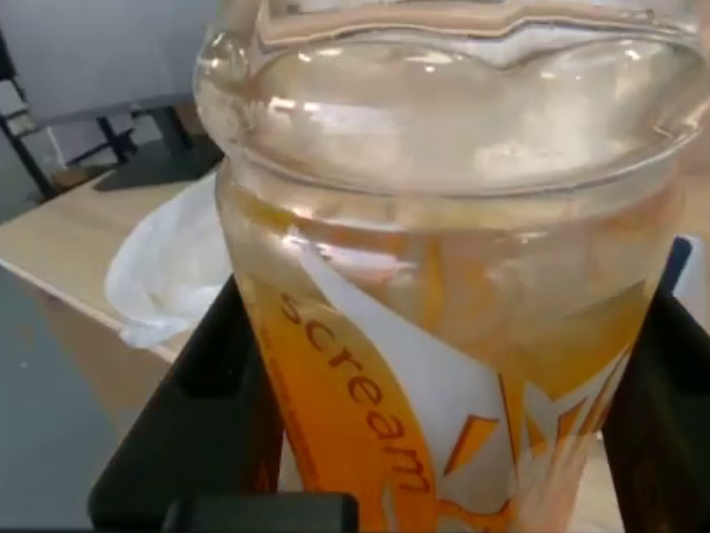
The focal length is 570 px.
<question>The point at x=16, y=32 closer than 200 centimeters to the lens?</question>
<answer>Yes</answer>
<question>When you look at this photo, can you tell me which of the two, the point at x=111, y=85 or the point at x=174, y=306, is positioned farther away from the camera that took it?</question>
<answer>The point at x=111, y=85</answer>
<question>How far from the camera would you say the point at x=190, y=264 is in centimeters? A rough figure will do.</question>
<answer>54 centimeters</answer>
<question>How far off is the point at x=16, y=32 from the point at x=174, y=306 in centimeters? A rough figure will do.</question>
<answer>80 centimeters</answer>
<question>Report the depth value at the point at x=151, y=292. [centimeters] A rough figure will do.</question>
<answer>50 centimeters</answer>
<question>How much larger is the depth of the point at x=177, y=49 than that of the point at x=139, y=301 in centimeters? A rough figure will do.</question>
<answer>33 centimeters</answer>
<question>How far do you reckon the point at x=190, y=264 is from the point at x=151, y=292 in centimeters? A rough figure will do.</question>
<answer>5 centimeters</answer>
